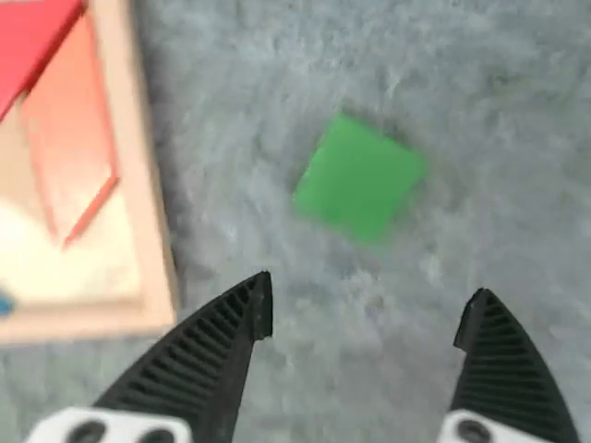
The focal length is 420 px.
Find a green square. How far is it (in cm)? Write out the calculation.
Pixel: (357, 180)
Edges: (312, 158), (401, 206)
Span in the image = sqrt((401 - 312)^2 + (206 - 158)^2) = 101 px
Real span: about 3.5 cm
Distance from the camera = focal length * real span / span in the image = 420 * 3.5 / 101 = 14.6 cm
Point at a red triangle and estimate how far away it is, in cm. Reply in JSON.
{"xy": [33, 25], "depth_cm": 12.7}
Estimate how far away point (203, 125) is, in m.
0.147
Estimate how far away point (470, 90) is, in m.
0.146
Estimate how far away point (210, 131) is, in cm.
14.7
